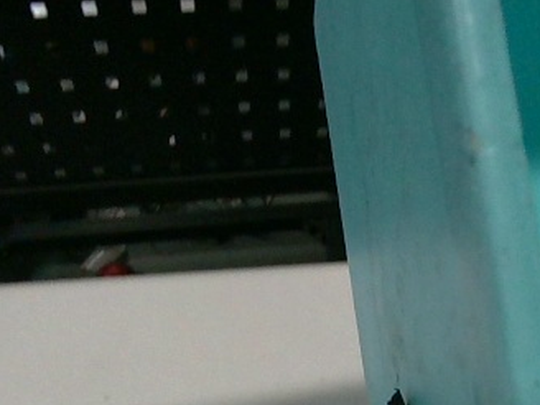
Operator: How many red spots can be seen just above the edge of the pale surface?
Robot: There is one red spot there.
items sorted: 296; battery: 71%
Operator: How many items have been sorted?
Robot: 296 items have been sorted.
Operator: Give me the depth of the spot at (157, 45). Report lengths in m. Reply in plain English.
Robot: The camera depth at the spot at (157, 45) is 0.562 m.
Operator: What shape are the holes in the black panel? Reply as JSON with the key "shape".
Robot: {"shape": "square"}
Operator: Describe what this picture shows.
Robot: A close, slightly blurry view shows a large teal object on the right, a plain whitish surface at the lower left, and a dark panel full of small holes behind it.
